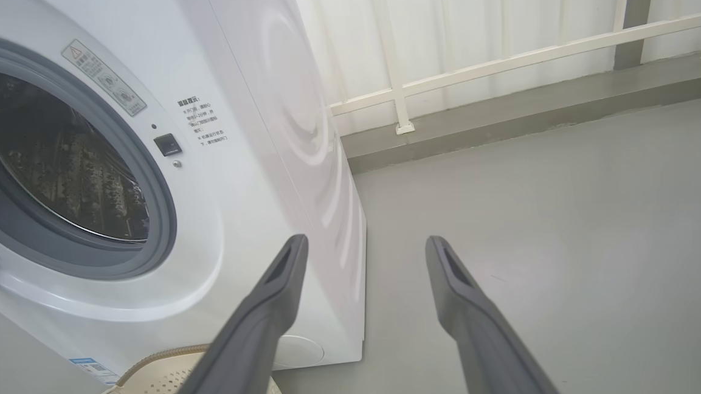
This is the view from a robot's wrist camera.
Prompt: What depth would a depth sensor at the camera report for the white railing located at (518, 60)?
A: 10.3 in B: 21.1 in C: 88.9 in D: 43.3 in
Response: D

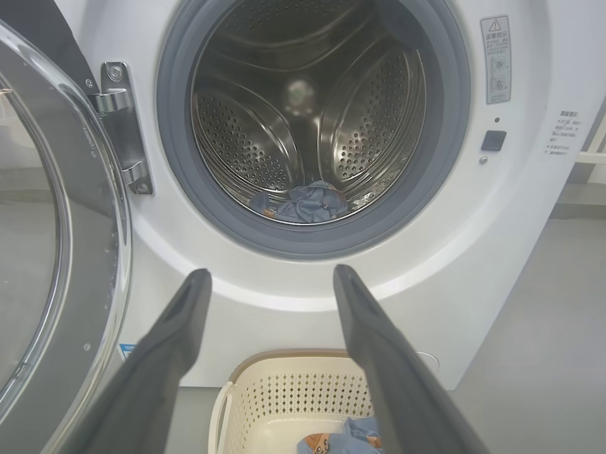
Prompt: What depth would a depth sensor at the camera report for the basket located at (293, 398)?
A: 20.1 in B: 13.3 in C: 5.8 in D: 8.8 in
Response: A

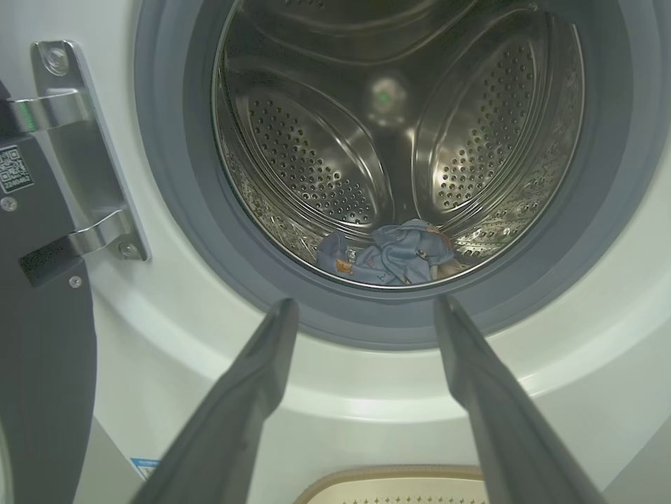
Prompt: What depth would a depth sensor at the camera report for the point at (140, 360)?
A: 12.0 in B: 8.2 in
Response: A

